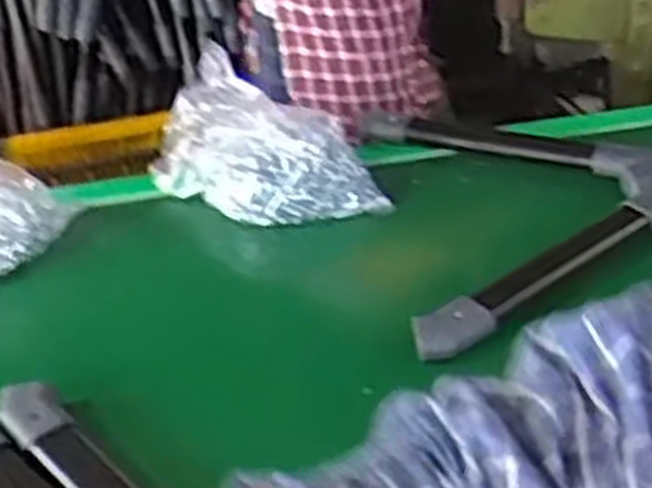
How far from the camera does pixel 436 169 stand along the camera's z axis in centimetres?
128.6

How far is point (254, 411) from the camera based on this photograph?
1.326 metres

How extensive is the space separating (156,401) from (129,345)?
8.9 cm

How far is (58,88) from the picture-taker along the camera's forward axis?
1.943m

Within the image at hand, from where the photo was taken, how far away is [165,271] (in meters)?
1.242

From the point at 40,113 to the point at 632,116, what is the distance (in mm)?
1128

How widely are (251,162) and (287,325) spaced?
232 mm

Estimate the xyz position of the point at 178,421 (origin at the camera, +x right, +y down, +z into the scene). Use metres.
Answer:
(-0.186, 0.226, 1.317)

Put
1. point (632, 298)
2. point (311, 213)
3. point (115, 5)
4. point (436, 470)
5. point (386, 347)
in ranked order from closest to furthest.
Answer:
point (436, 470) → point (632, 298) → point (311, 213) → point (386, 347) → point (115, 5)

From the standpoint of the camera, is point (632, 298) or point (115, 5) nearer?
point (632, 298)

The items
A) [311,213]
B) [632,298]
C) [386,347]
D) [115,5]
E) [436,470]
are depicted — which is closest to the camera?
[436,470]

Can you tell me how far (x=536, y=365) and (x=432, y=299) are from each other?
960 millimetres

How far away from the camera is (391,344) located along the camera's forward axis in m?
1.329

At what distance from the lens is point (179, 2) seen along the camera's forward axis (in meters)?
1.885

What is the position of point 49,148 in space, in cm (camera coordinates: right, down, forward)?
(-49.6, -17.1, 193.6)

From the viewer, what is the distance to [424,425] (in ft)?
1.116

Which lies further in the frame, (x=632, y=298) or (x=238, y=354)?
(x=238, y=354)

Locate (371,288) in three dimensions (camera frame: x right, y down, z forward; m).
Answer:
(0.059, 0.057, 1.321)

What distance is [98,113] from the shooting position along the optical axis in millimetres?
1984

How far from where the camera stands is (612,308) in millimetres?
361

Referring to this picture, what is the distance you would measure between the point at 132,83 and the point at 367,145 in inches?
29.23

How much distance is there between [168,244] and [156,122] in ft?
2.400

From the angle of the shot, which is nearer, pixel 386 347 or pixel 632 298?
pixel 632 298
